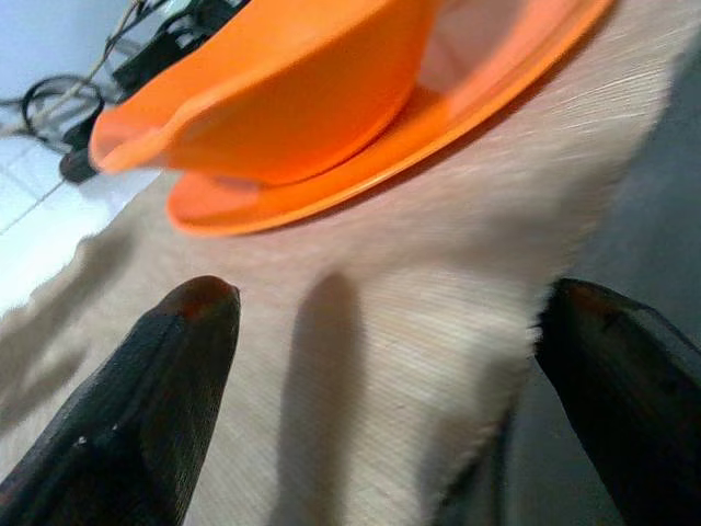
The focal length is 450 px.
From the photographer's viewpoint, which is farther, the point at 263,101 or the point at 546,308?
the point at 263,101

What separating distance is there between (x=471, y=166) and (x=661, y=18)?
0.072 metres

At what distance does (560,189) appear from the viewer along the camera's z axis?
102 millimetres

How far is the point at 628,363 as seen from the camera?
0.069 m

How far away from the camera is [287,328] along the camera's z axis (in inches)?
4.73

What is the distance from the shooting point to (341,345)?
0.346 feet

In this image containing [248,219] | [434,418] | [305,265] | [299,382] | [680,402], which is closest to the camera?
[680,402]

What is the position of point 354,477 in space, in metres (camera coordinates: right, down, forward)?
(0.001, 0.040, 0.081)

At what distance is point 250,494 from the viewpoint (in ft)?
0.293

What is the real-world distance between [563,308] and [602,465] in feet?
0.090

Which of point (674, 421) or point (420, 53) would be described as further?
point (420, 53)

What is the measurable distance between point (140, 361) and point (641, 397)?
7.4 centimetres

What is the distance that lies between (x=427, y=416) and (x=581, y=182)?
6.4 cm

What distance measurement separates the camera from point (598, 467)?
76 mm

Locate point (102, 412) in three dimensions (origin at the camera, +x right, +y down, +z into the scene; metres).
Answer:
(-0.031, 0.020, 0.055)

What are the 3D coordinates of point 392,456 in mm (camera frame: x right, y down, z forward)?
(8, 36, 80)

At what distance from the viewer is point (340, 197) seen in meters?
0.146

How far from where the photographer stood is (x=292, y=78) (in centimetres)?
11.6

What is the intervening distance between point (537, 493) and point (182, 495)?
0.206ft

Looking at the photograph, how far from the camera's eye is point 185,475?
0.230 ft

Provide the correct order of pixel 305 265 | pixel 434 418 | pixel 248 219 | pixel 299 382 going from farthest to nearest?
1. pixel 248 219
2. pixel 305 265
3. pixel 299 382
4. pixel 434 418

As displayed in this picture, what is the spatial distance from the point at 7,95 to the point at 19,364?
1.690 feet

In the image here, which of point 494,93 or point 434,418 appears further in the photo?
point 494,93
